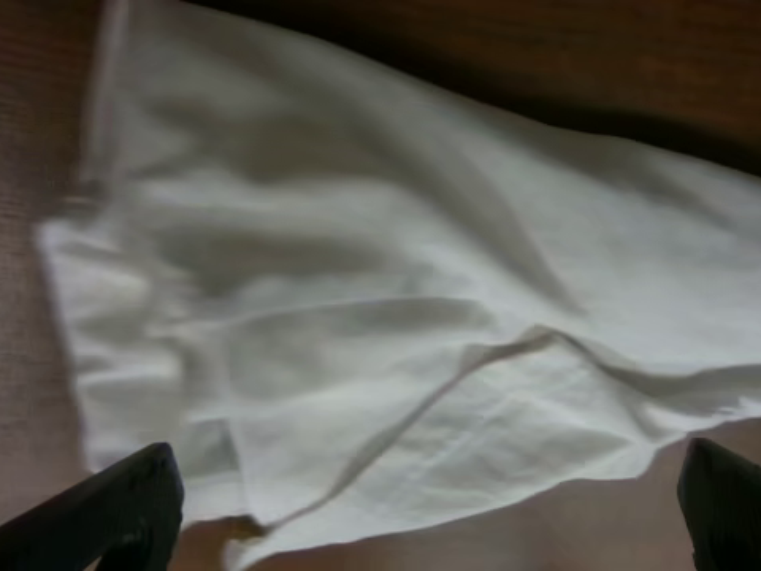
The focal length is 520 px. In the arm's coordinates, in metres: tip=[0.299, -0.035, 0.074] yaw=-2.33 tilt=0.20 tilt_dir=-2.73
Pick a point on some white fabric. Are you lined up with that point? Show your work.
White fabric: at (420, 300)
Spot straight below the gripper: (389, 282)
Gap right in the picture ≈ 0.010 m
Gap up in the picture ≈ -0.007 m
Picture right, in the arm's axes = (cos(yaw), sin(yaw)) = (cos(-2.33), sin(-2.33)) = (-0.688, -0.725)
Picture up, in the arm's axes = (-sin(yaw), cos(yaw)) = (0.725, -0.688)
Move = gap right · picture right + gap up · picture up = 0.010 · (-0.688, -0.725) + (-0.007) · (0.725, -0.688) = (-0.012, -0.002) m
Goal = tip + move = (0.299, -0.035) + (-0.012, -0.002) = (0.287, -0.037) m
Distance to move = √((-0.012)² + (-0.002)²) = 0.012 m
Lined up (within 0.02 m)? 0.012 < 0.02, so yes
